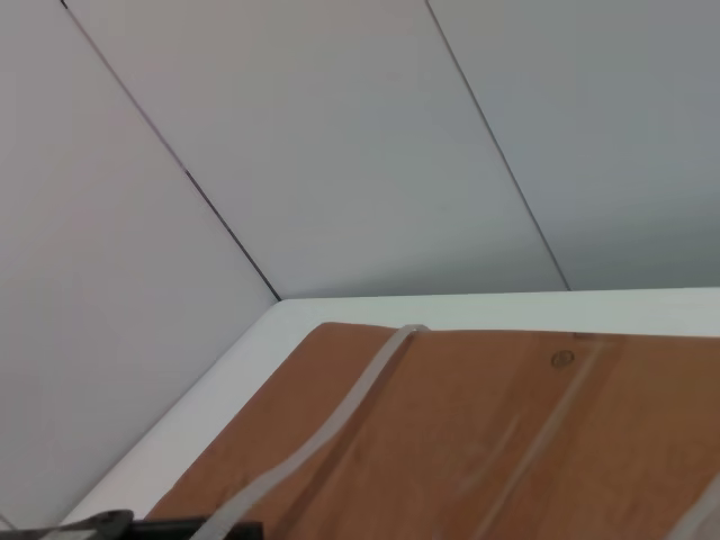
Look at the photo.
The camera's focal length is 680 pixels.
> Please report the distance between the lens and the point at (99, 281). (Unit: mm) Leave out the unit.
859
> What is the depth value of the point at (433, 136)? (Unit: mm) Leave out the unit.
685
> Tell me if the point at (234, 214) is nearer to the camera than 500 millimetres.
Nope.
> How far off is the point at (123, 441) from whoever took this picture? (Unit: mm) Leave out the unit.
875
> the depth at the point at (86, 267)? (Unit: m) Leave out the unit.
0.849
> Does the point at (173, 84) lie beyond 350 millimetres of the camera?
Yep.
